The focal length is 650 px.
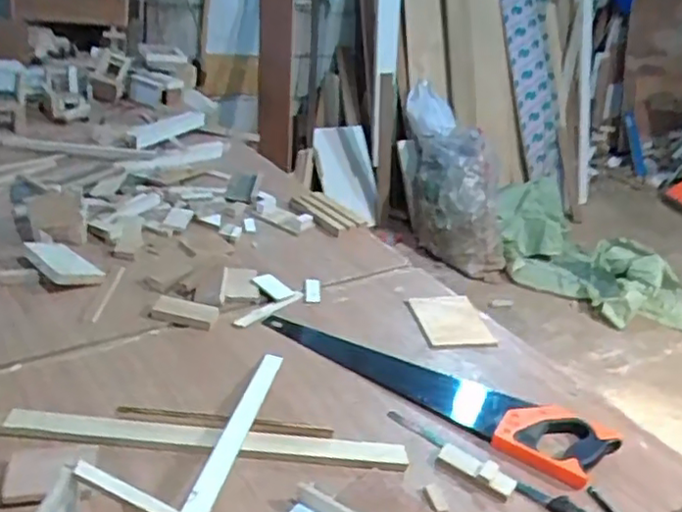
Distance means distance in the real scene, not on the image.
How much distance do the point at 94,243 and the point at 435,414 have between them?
2.266 ft

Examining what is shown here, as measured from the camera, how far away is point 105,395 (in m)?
0.823

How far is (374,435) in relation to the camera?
0.833 m

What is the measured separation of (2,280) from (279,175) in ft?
2.363

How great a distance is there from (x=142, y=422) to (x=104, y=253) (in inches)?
18.47

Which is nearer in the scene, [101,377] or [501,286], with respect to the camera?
[101,377]

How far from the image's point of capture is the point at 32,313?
38.45 inches

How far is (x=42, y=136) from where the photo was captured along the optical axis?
1.619m

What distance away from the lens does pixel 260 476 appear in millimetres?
751

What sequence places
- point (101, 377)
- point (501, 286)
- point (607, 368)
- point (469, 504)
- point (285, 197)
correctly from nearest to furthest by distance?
point (469, 504) → point (101, 377) → point (285, 197) → point (607, 368) → point (501, 286)

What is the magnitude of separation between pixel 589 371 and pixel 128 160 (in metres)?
1.760

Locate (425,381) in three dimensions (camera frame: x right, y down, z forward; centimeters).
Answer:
(12.3, 18.1, 94.4)

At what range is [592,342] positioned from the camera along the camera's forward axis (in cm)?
250.2

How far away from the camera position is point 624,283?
263.0 centimetres

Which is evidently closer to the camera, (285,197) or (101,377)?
(101,377)

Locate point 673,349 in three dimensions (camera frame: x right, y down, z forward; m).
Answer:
(1.287, 0.362, 2.518)

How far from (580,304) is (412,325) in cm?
186.5

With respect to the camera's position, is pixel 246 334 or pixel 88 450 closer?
pixel 88 450

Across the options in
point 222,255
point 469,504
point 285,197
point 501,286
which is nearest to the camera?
point 469,504

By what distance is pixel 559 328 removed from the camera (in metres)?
2.563

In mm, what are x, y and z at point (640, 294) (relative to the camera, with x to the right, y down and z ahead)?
(1171, 151, 2545)

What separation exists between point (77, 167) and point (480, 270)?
181.2 cm

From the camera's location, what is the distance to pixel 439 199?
295.4cm
